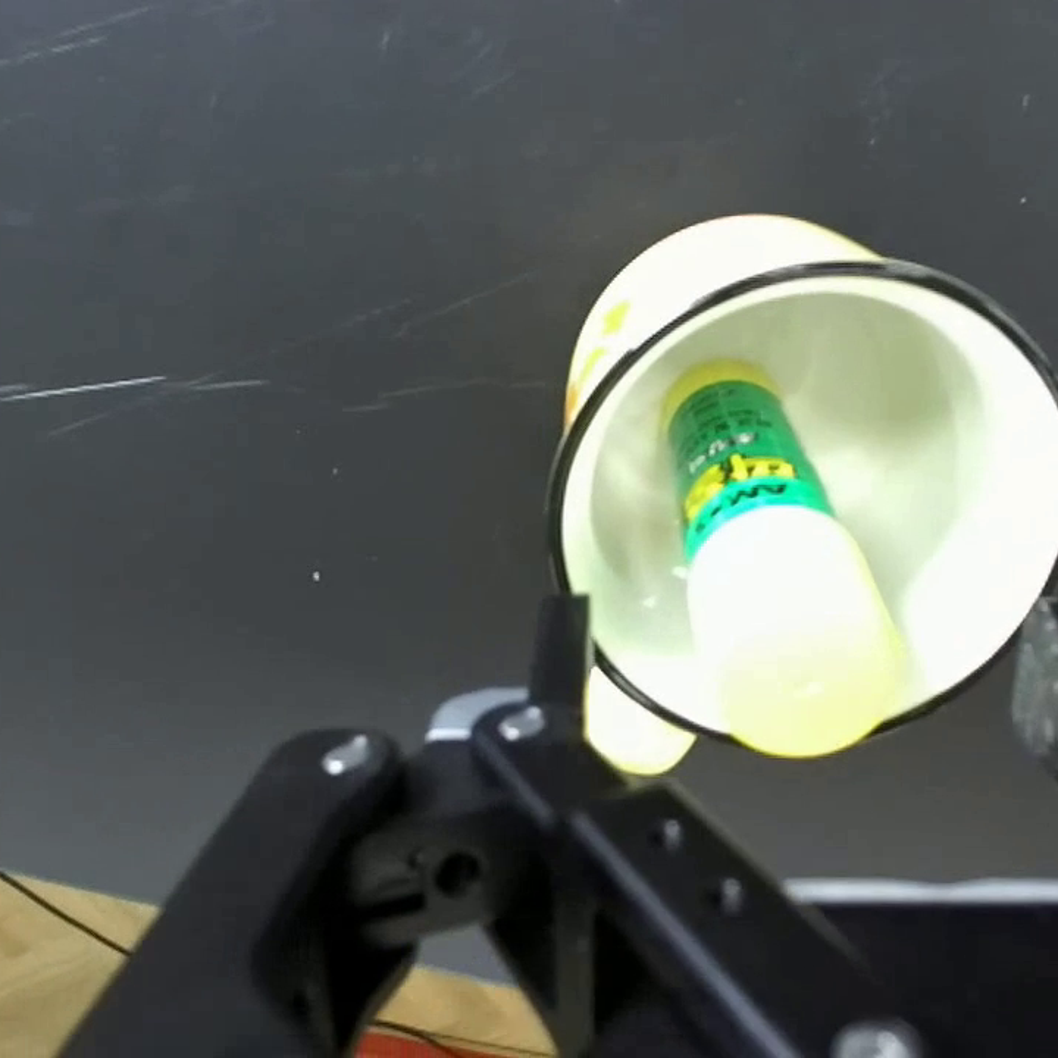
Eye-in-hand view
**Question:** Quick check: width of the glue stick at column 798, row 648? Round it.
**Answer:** approx. 3 centimetres

